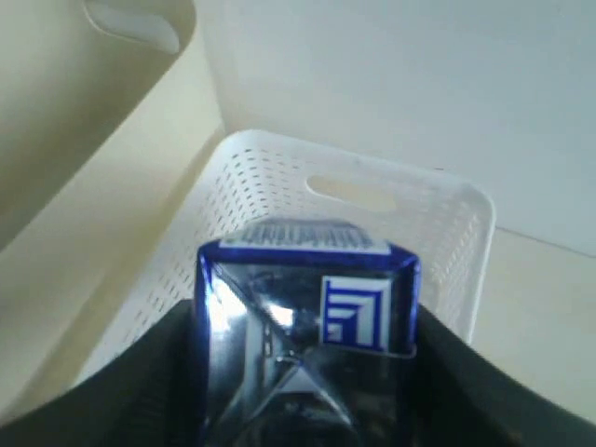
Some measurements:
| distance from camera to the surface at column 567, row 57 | 0.196 m |
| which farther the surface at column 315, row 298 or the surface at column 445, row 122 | the surface at column 445, row 122 |
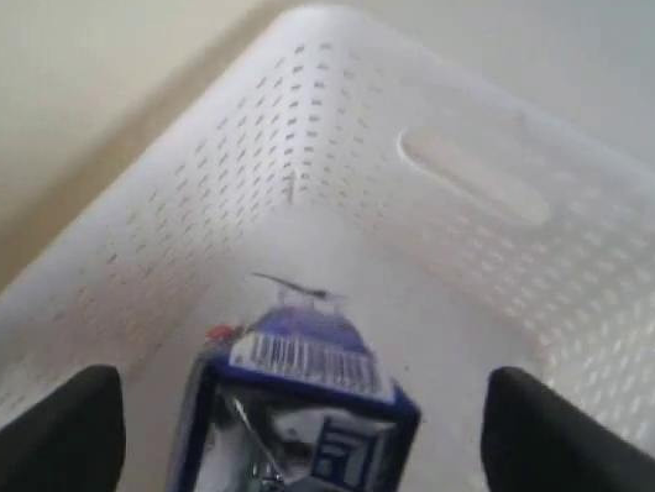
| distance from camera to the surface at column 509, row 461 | 0.110 m |
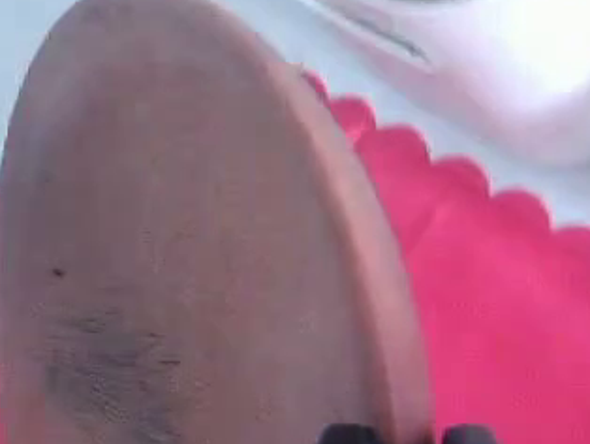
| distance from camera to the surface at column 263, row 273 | 0.141 m |
